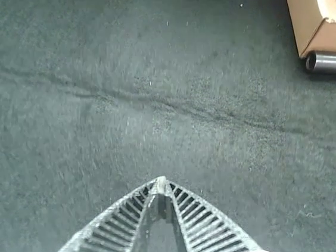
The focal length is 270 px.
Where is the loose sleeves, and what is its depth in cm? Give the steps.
Position in the image: (332, 61)
Edges: (330, 73), (332, 52)
Apparent size = sqrt((332 - 330)^2 + (73 - 52)^2) = 21 px
Physical size ≈ 1.6 cm
Depth = focal length * physical size / apparent size = 270 * 1.6 / 21 = 20.6 cm
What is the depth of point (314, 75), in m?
0.220
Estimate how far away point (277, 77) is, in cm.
21.6
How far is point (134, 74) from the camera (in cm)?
20.5
